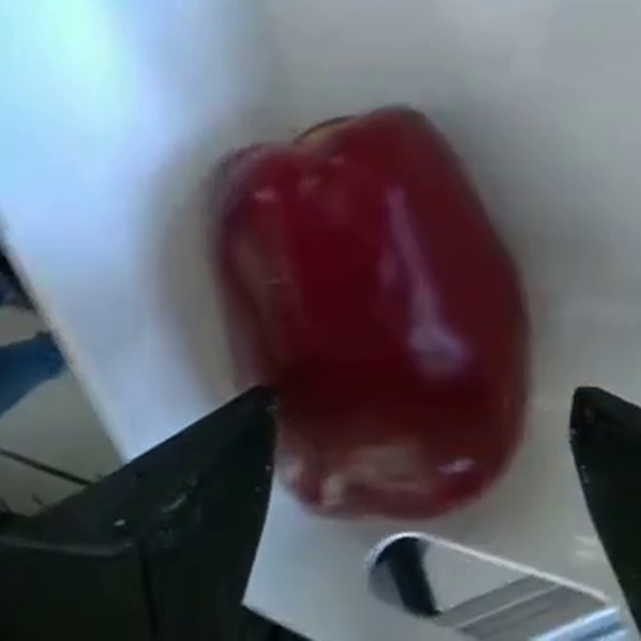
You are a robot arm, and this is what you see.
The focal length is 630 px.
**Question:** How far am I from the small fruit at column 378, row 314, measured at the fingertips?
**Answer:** That's about 18 millimetres.

